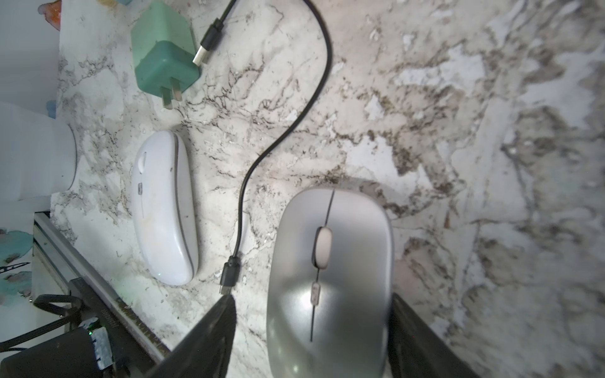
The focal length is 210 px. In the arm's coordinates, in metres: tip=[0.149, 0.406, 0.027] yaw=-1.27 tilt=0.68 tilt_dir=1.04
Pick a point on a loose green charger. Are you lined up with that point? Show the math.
Loose green charger: at (163, 62)
Spot straight below the gripper: (305, 308)
Offset right in the image ≈ -0.103 m
Offset up in the image ≈ 0.127 m
Image right, in the arm's axes = (cos(yaw), sin(yaw)) = (cos(-1.27), sin(-1.27)) = (0.296, -0.955)
Image up, in the arm's axes = (-sin(yaw), cos(yaw)) = (0.955, 0.296)
Move = offset right · image right + offset up · image up = -0.103 · (0.296, -0.955) + 0.127 · (0.955, 0.296) = (0.091, 0.136) m
New position = tip + move = (0.149, 0.406) + (0.091, 0.136) = (0.240, 0.542) m
Distance to move = √(0.091² + 0.136²) = 0.164 m
Lined up (within 0.02 m)? 0.164 ≥ 0.02, so no
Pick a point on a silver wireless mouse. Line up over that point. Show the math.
Silver wireless mouse: at (329, 262)
Spot straight below the gripper: (305, 308)
Offset right in the image ≈ 0.013 m
Offset up in the image ≈ 0.021 m
Image right, in the arm's axes = (cos(yaw), sin(yaw)) = (cos(-1.27), sin(-1.27)) = (0.296, -0.955)
Image up, in the arm's axes = (-sin(yaw), cos(yaw)) = (0.955, 0.296)
Move = offset right · image right + offset up · image up = 0.013 · (0.296, -0.955) + 0.021 · (0.955, 0.296) = (0.024, -0.006) m
New position = tip + move = (0.149, 0.406) + (0.024, -0.006) = (0.173, 0.400) m
Distance to move = √(0.024² + (-0.006)²) = 0.025 m
Lined up already (within 0.02 m)? 0.025 ≥ 0.02, so no
